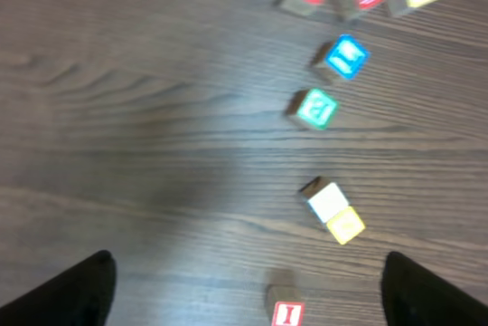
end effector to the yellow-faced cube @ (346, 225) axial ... 16 cm
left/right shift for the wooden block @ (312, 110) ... Right 6 cm
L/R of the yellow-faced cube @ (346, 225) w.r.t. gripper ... Right
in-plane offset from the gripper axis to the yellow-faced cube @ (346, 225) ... Right 10 cm / down 11 cm
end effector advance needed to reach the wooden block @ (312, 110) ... 19 cm
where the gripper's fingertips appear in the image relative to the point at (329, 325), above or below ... Above
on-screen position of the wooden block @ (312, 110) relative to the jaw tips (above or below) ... Above
